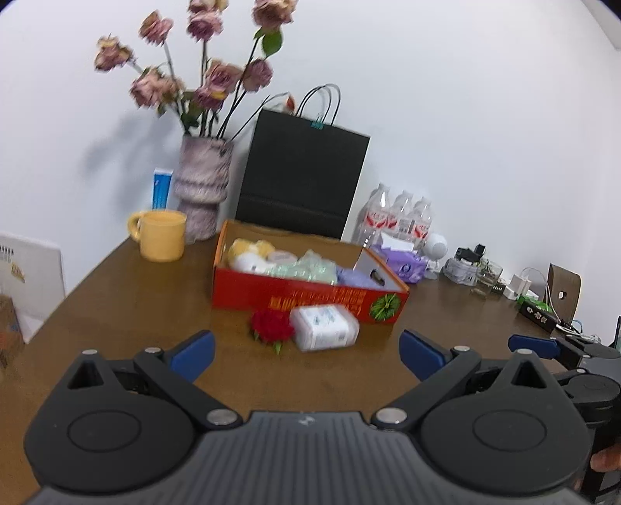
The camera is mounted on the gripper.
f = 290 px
Operator: Which would the camera see as farther away: the spot at pixel x=460, y=170 or the spot at pixel x=142, y=68?
Robot: spot at pixel x=460, y=170
Operator: Which would the camera see as farther away: the spot at pixel x=92, y=238 or the spot at pixel x=319, y=274?
Robot: spot at pixel x=92, y=238
Operator: Which would the camera see as farther away: the spot at pixel x=275, y=42 or the spot at pixel x=247, y=119?
Robot: spot at pixel x=247, y=119
